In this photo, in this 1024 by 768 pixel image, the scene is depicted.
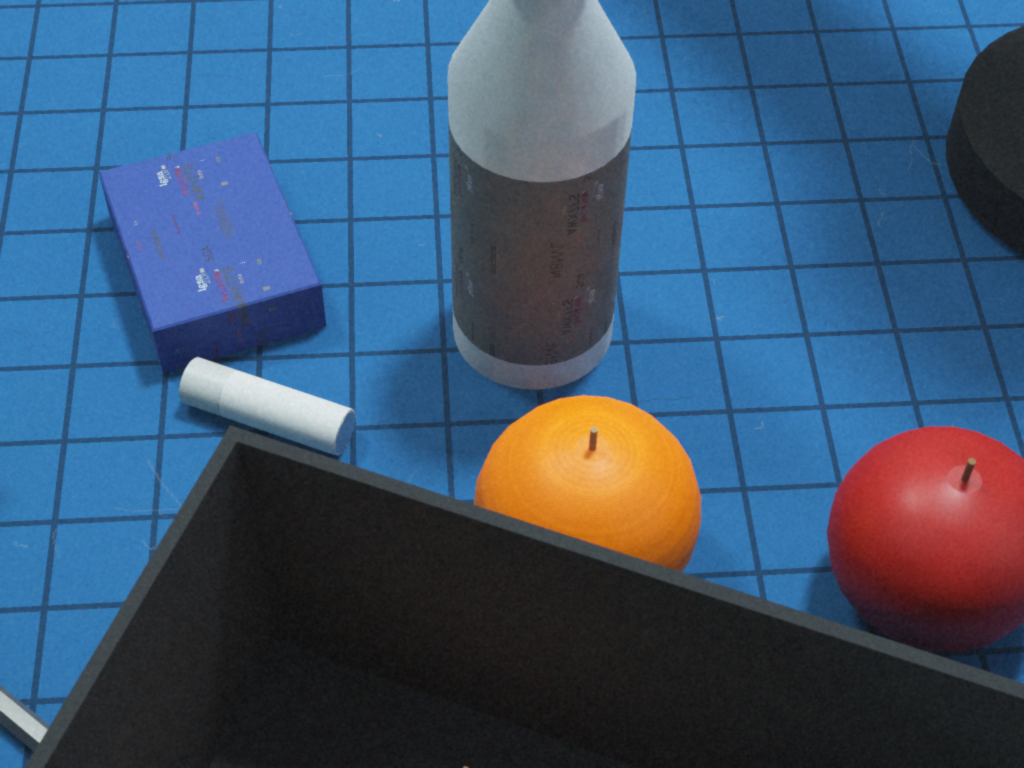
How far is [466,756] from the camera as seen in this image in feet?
1.818

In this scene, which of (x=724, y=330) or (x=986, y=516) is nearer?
(x=986, y=516)

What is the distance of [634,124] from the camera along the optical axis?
0.742 metres

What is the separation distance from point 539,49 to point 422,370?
0.165 metres

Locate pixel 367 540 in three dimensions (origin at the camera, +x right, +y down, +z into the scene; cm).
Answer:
(-4.3, 4.7, 50.3)

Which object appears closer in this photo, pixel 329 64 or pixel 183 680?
pixel 183 680

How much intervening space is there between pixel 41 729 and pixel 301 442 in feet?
0.460

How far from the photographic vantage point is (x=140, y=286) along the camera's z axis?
2.118ft

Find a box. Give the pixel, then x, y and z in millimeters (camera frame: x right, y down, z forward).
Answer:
[212, 251], at (-117, -52, 657)

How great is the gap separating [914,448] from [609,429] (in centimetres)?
10.1

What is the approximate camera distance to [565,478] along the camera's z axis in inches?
21.33

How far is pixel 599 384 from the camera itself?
0.653 metres

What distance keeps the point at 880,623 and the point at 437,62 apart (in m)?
0.344

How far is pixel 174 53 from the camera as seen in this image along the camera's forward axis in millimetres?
767

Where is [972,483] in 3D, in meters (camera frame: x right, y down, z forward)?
(0.148, 0.032, 0.542)

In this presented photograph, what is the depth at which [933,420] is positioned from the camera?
2.116 feet

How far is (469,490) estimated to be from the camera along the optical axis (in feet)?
2.042

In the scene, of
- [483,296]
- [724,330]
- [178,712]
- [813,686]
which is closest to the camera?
[813,686]
